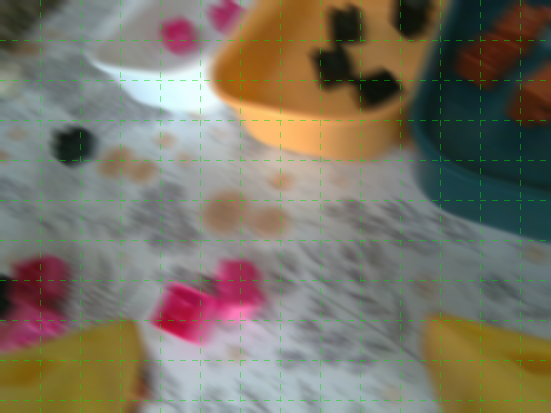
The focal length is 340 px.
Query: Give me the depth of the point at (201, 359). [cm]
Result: 22.6 cm
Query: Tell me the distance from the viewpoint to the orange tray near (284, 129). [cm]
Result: 25.0 cm
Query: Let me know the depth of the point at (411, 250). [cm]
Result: 22.8 cm
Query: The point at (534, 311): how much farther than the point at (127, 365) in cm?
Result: 10.7 cm
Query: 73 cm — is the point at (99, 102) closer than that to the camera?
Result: Yes
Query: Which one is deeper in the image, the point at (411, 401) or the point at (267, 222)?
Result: The point at (267, 222)
